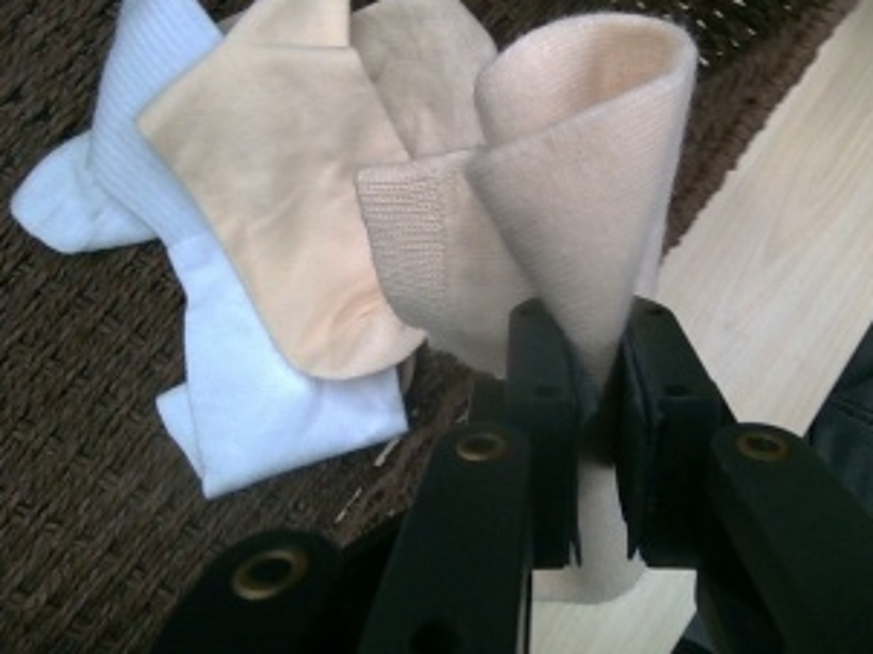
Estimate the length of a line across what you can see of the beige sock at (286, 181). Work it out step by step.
Real size ≈ 12.7 cm
Edges: (236, 28), (351, 374)
Apparent size = √((351 - 236)² + (374 - 28)²) = 365 px
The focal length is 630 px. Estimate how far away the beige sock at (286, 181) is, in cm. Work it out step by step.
Depth = focal length · real size / apparent size = 630 · 12.7 / 365 = 21.9 cm
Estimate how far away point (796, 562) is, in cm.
5.3
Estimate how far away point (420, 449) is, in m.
0.229
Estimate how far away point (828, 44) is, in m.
0.336
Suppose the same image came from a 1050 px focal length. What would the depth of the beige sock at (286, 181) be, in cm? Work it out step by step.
Depth = focal length · real size / apparent size = 1050 · 12.7 / 365 = 36.5 cm
